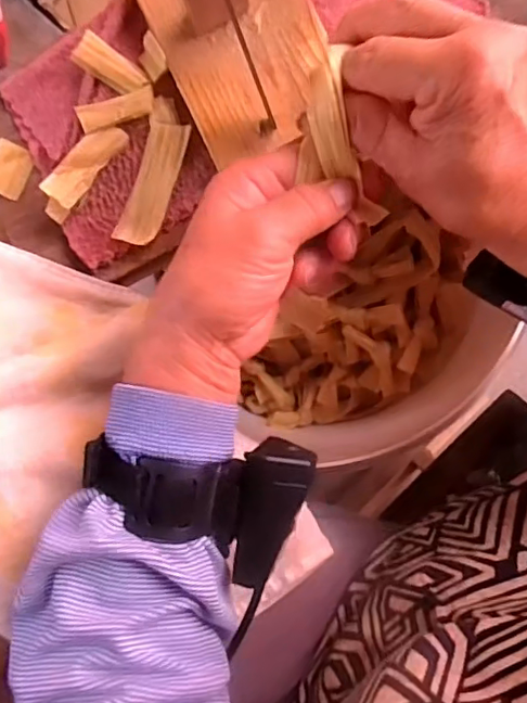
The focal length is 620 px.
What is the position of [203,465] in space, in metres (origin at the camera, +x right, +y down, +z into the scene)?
(-0.028, 0.054, 0.292)

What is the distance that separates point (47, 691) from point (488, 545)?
229mm

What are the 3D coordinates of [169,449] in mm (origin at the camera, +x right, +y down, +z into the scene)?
(-43, 45, 283)

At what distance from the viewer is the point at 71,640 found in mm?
278

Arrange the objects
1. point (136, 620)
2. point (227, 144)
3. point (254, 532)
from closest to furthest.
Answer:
1. point (136, 620)
2. point (254, 532)
3. point (227, 144)

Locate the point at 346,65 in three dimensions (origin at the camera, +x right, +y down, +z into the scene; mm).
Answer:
(36, -123, 268)

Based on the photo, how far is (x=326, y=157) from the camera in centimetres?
28.8

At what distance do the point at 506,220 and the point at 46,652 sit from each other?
0.278 m

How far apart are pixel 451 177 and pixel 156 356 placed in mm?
148

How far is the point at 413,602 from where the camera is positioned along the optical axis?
1.069 feet

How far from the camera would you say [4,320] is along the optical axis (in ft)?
1.128

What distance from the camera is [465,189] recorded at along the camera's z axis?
0.260 meters

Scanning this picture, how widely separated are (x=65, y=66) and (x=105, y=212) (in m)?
0.096

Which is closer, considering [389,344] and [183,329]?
[183,329]

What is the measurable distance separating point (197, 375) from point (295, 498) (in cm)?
7.6

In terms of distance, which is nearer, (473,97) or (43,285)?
(473,97)

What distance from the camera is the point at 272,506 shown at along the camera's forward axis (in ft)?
0.987

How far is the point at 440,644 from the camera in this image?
0.913ft

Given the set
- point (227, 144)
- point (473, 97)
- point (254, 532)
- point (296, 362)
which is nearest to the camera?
point (473, 97)

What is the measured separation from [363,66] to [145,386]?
0.167 meters

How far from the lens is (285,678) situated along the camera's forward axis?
1.252 feet

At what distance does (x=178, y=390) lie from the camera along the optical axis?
286 mm

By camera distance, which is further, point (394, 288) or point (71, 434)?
point (394, 288)
